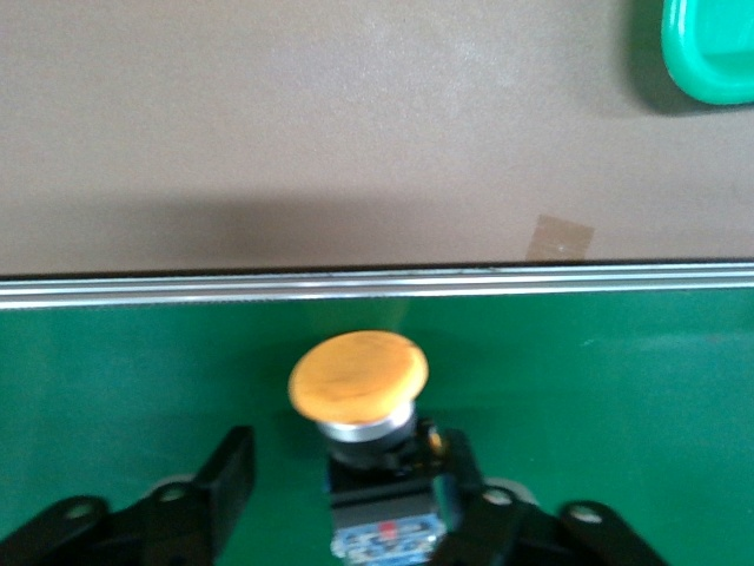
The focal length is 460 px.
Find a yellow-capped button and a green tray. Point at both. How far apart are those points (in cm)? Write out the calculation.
Yellow-capped button: pixel (357, 376), depth ≈ 13.7 cm
Green tray: pixel (587, 392), depth ≈ 16.8 cm
Offset in the image plane ≈ 8.5 cm
Depth offset = 16.8 − 13.7 = 3.1 cm
Straight-line distance = √(offset in the image plane² + depth offset²) = √(8.5² + 3.1²) = 9.0 cm
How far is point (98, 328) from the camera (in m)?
0.151
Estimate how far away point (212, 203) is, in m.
0.206
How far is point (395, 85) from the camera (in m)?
0.196
